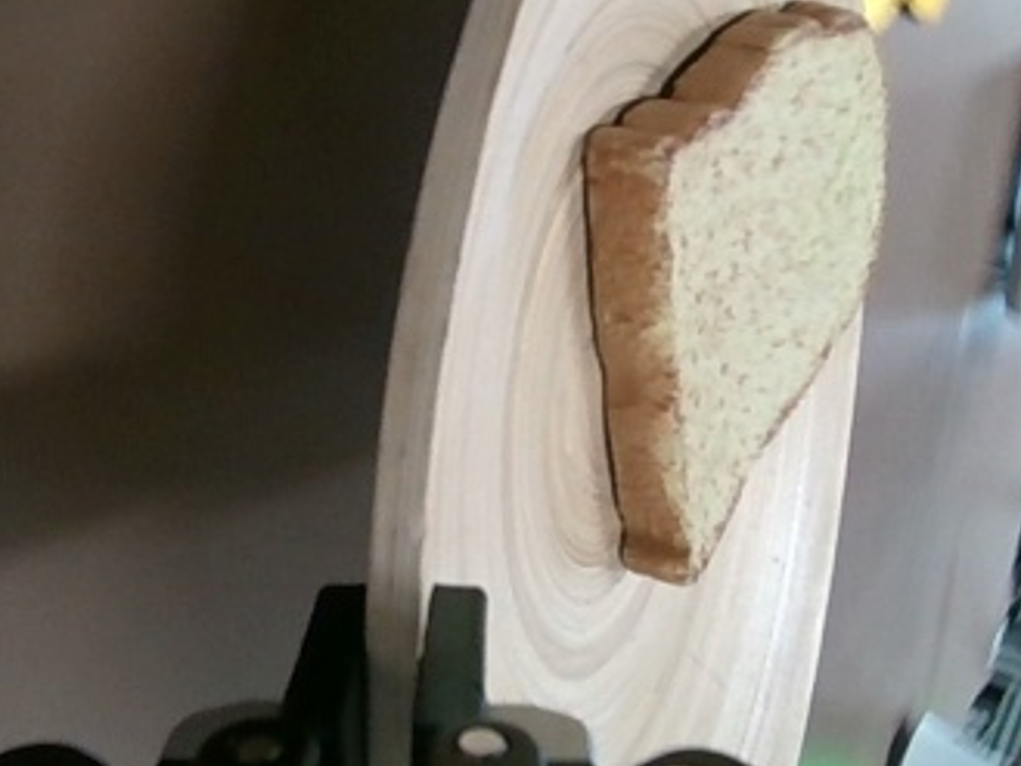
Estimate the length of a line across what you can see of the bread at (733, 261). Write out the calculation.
Real size ≈ 11.4 cm
Opposite edges: (733, 23), (733, 507)
Size in pixels = 507 − 23 = 484 px
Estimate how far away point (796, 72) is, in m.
0.265
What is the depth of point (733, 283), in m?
0.263
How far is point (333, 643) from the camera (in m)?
0.144
